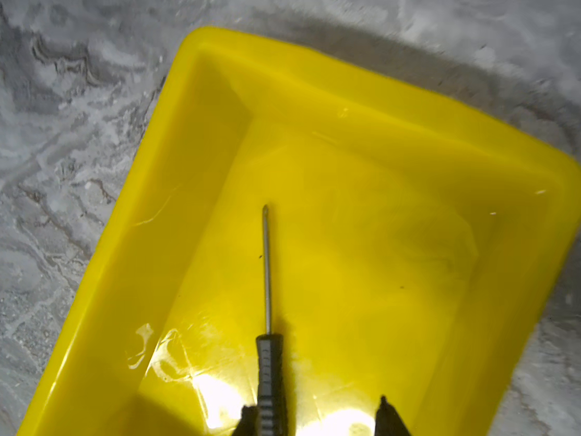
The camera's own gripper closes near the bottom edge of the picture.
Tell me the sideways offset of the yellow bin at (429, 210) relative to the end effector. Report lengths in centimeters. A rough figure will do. right by 6 centimeters
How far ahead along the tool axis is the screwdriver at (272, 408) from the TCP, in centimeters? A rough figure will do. approximately 7 centimeters
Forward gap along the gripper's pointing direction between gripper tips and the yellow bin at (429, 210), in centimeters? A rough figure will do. approximately 13 centimeters
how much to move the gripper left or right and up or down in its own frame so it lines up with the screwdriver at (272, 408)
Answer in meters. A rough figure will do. left by 0.03 meters and down by 0.08 meters
